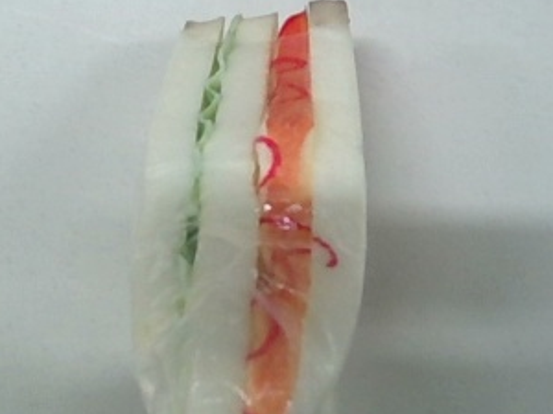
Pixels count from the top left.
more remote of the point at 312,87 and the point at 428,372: The point at 428,372.
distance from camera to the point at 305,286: 0.123 m.
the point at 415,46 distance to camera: 0.235 m.
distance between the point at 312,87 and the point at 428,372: 0.141 m.
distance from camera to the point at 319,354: 0.120 m.
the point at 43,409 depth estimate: 0.254 m.
